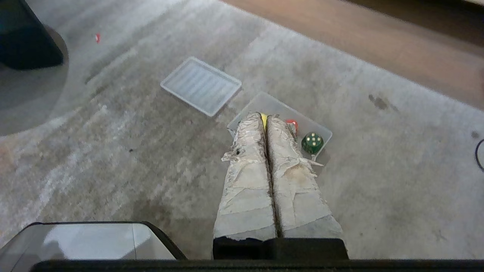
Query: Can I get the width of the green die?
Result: roughly 6.1cm
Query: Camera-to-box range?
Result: roughly 73.3cm
